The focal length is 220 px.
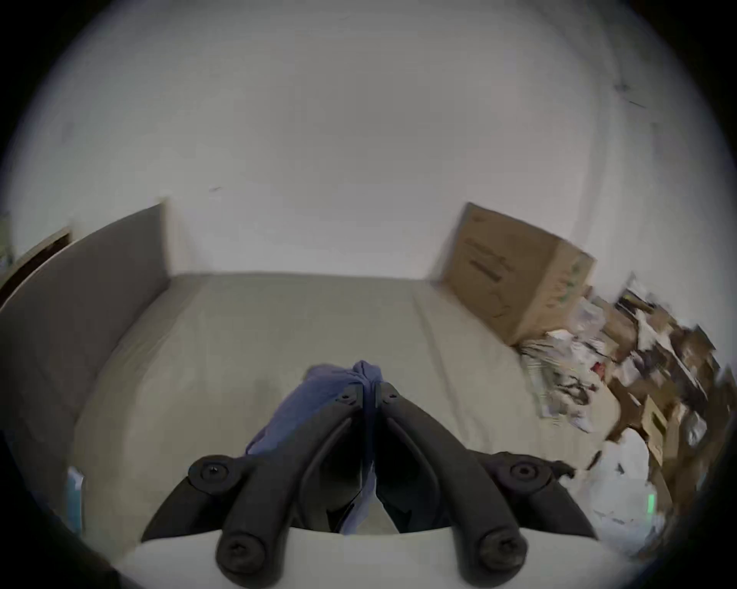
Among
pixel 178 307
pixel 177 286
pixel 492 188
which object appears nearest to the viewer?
pixel 178 307

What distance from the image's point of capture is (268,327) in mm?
651

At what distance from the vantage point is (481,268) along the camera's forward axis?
3.203 ft

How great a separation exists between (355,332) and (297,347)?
0.20 metres

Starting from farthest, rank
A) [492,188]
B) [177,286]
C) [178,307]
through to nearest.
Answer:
1. [492,188]
2. [177,286]
3. [178,307]

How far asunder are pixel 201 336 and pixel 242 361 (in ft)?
0.61

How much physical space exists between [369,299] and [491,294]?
568mm

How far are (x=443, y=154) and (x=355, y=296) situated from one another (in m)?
0.82

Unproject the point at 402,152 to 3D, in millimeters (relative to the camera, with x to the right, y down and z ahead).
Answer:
(151, -652, 851)

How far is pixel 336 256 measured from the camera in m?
1.03

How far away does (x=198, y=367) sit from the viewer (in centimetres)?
44.4

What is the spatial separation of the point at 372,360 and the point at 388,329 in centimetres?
16.8

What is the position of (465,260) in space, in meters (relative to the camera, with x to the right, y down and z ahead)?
(0.519, -0.186, 1.089)

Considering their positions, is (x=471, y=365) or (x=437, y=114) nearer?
(x=471, y=365)

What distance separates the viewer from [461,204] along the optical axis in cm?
105.8

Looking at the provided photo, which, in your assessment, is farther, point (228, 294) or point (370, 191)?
point (370, 191)

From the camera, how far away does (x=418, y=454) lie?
5.7 centimetres

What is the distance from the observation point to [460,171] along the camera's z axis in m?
0.95

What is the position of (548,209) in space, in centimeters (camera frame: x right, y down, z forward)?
(128.5, -62.1, 113.5)

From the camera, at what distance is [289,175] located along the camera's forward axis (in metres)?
0.79

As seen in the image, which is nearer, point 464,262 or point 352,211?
point 352,211

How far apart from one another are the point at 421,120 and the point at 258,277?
3.452ft

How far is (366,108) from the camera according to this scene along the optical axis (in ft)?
2.32
